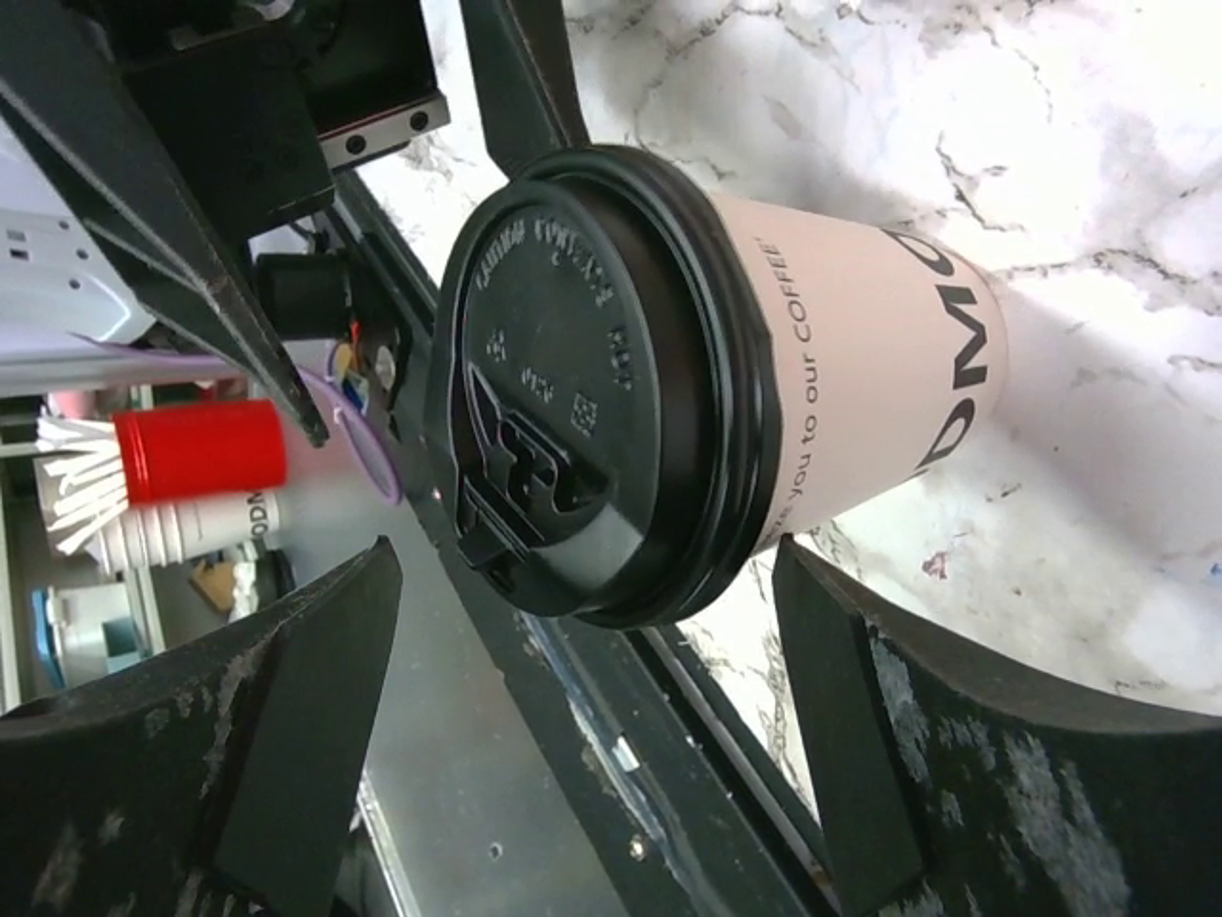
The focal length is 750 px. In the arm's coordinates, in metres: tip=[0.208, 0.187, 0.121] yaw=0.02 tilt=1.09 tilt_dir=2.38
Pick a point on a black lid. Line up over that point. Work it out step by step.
Black lid: at (573, 383)
Spot straight below the gripper: (585, 561)
Error right in the image ~ 0.013 m
Error up in the image ~ 0.037 m
Image right, in the arm's axes = (cos(yaw), sin(yaw)) = (cos(0.02), sin(0.02)) = (1.000, 0.020)
Image up, in the arm's axes = (-sin(yaw), cos(yaw)) = (-0.020, 1.000)
Move = error right * image right + error up * image up = 0.013 * (1.000, 0.020) + 0.037 * (-0.020, 1.000) = (0.012, 0.037) m
Goal = tip + move = (0.208, 0.187) + (0.012, 0.037) = (0.220, 0.224) m
Length of the move = sqrt(0.012**2 + 0.037**2) = 0.039 m
Lined up already (within 0.02 m)? 0.039 >= 0.02, so no
